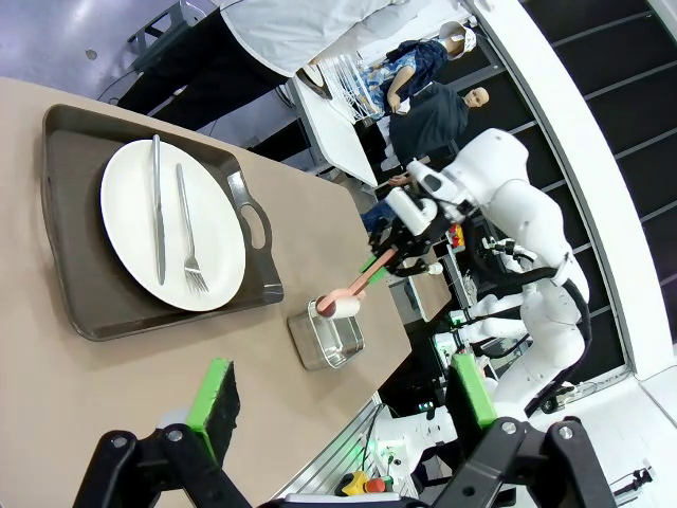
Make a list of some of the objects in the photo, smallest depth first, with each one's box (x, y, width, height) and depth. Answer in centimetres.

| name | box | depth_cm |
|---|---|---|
| white table | [0, 78, 410, 429] | 27.5 |
| brown serving tray | [41, 105, 242, 236] | 35.6 |
| white plate | [100, 140, 145, 171] | 42.4 |
| silver knife | [152, 134, 14, 151] | 45.3 |
| silver fork | [176, 164, 32, 128] | 48.5 |
| white table | [287, 76, 91, 110] | 140.7 |
| white table | [404, 249, 48, 73] | 239.4 |

